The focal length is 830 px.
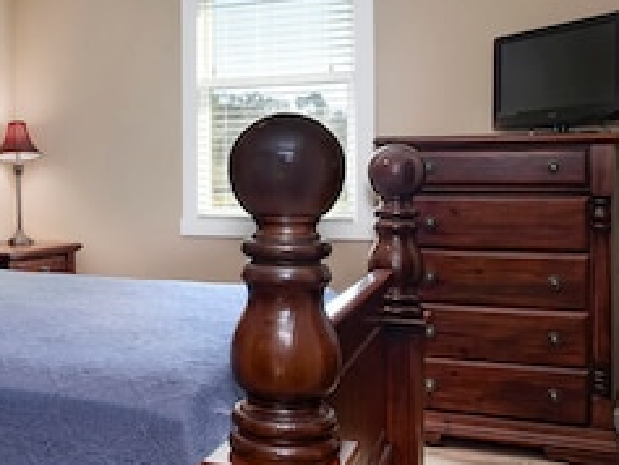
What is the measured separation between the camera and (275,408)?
48.9 inches

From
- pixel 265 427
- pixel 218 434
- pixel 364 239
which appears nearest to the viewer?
pixel 265 427

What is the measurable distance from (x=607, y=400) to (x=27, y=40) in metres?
3.39

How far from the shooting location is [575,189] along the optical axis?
11.3 feet

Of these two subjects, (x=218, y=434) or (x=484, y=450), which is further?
(x=484, y=450)

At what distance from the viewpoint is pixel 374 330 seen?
2.52m

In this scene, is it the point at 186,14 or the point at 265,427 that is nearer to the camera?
the point at 265,427

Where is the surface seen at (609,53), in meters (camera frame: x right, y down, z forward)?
(1.13, -0.71, 3.48)

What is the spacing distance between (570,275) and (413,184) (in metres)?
1.03

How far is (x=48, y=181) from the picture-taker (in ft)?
15.1

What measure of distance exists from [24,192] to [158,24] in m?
1.26

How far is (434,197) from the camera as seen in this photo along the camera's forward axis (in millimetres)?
3538

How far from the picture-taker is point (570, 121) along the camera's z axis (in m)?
3.64

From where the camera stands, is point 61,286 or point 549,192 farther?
point 549,192

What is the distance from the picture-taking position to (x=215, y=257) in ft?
14.5

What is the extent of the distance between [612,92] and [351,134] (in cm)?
121

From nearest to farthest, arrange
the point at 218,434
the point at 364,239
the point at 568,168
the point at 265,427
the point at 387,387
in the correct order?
the point at 265,427 → the point at 218,434 → the point at 387,387 → the point at 568,168 → the point at 364,239

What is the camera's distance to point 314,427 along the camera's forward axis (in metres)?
1.24

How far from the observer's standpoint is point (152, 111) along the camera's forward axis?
4430mm

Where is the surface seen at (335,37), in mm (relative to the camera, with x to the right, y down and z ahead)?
(115, -987, 4225)

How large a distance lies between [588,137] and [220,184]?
184cm

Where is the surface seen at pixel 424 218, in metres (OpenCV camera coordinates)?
(0.44, -0.07, 3.55)

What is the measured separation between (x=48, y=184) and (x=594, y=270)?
282 cm
